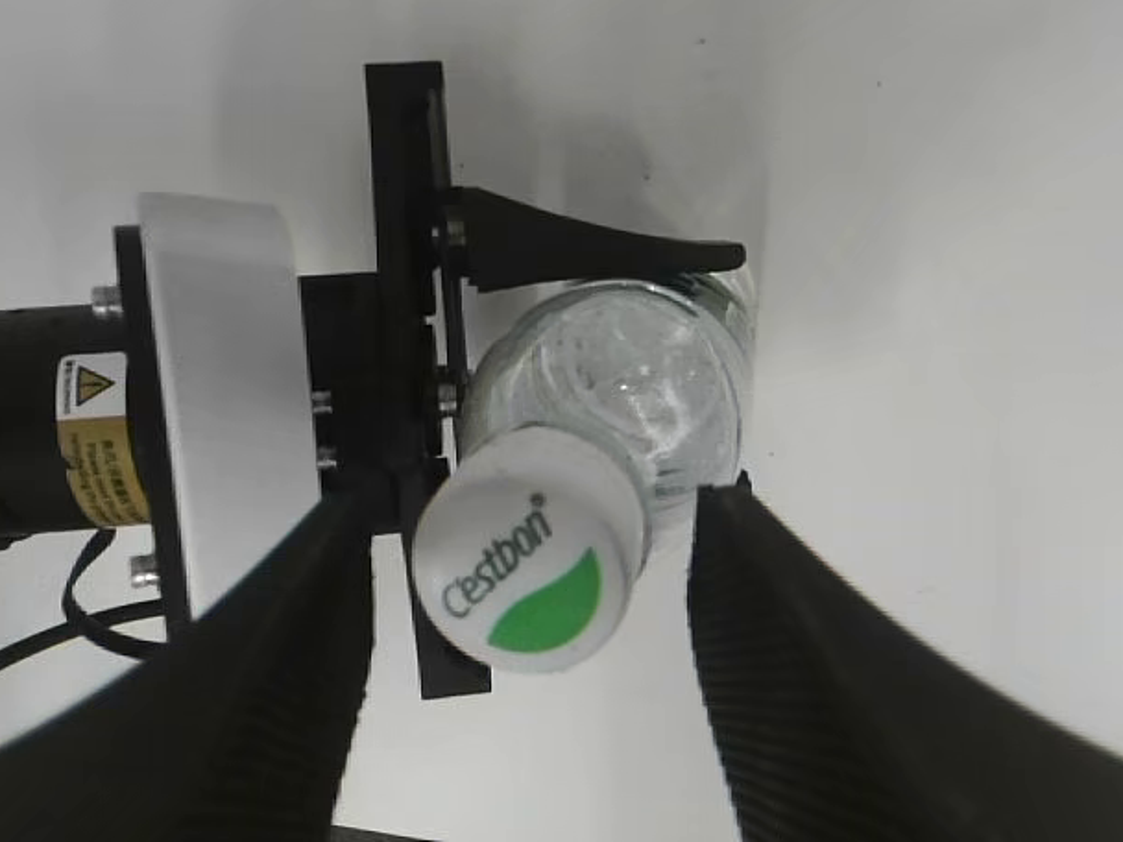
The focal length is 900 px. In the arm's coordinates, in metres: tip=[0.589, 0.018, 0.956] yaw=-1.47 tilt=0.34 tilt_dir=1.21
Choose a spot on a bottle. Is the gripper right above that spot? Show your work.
Bottle: pixel (604, 408)
Spot straight below the gripper: (534, 555)
Gap right in the image ≈ -0.002 m
Gap up in the image ≈ 0.003 m
Image right, in the arm's axes = (cos(yaw), sin(yaw)) = (cos(-1.47), sin(-1.47)) = (0.101, -0.995)
Image up, in the arm's axes = (-sin(yaw), cos(yaw)) = (0.995, 0.101)
Move = gap right * image right + gap up * image up = -0.002 * (0.101, -0.995) + 0.003 * (0.995, 0.101) = (0.003, 0.002) m
New position = tip + move = (0.589, 0.018) + (0.003, 0.002) = (0.592, 0.020) m
Distance to move = sqrt(0.003^2 + 0.002^2) = 0.004 m
Lined up (within 0.02 m)? 0.004 < 0.02, so yes
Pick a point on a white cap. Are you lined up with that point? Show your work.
White cap: pixel (531, 538)
Spot straight below the gripper: (534, 555)
Gap right in the image ≈ 0.002 m
Gap up in the image ≈ 0.006 m
Image right, in the arm's axes = (cos(yaw), sin(yaw)) = (cos(-1.47), sin(-1.47)) = (0.101, -0.995)
Image up, in the arm's axes = (-sin(yaw), cos(yaw)) = (0.995, 0.101)
Move = gap right * image right + gap up * image up = 0.002 * (0.101, -0.995) + 0.006 * (0.995, 0.101) = (0.006, -0.001) m
New position = tip + move = (0.589, 0.018) + (0.006, -0.001) = (0.595, 0.017) m
Distance to move = sqrt(0.006^2 + (-0.001)^2) = 0.006 m
Lined up (within 0.02 m)? 0.006 < 0.02, so yes
